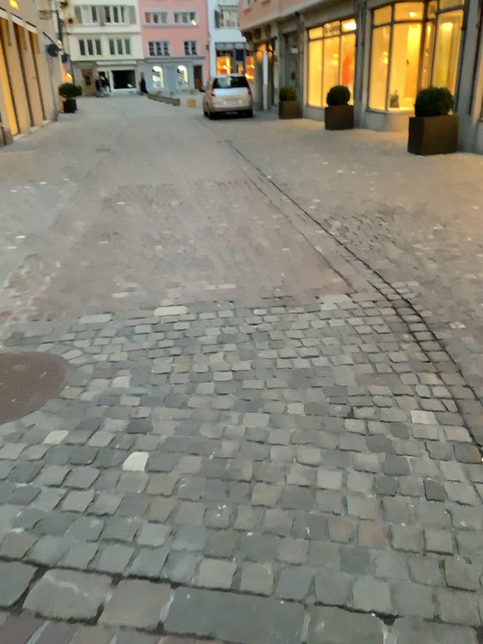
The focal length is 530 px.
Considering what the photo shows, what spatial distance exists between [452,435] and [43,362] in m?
2.04

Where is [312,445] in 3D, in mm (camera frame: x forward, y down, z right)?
(2096, 511, 281)

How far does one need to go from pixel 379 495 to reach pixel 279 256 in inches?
112

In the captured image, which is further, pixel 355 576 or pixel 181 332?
pixel 181 332

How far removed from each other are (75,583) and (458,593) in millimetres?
1065

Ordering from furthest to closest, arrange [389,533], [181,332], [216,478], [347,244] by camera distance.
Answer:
[347,244] > [181,332] > [216,478] > [389,533]

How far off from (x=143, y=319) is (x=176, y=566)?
1938 millimetres

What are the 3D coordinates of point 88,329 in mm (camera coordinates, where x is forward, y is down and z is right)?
(3236, 88, -923)

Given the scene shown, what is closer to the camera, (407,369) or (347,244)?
(407,369)

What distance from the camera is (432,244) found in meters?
4.51

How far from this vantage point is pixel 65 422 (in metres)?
2.30

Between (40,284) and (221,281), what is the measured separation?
1416 mm

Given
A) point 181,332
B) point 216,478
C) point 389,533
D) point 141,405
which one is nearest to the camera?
point 389,533

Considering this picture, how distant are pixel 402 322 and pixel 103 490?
2030mm

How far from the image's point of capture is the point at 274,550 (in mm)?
1617

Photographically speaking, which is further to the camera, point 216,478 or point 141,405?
point 141,405

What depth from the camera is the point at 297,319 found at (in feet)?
10.6

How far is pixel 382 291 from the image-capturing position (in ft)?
12.0

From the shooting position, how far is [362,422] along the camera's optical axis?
223 centimetres

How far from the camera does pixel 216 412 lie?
91.7 inches

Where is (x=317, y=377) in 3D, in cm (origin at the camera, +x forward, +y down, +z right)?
(260, 30, 37)

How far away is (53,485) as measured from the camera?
6.29 ft

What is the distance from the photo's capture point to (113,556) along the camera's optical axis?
1610mm
